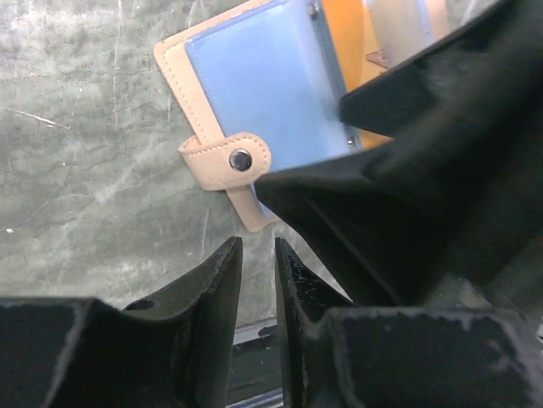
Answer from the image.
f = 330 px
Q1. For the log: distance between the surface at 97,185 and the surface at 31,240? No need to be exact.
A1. 4 cm.

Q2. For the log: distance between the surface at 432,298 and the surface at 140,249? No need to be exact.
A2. 14 cm.

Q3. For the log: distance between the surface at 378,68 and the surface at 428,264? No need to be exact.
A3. 13 cm.

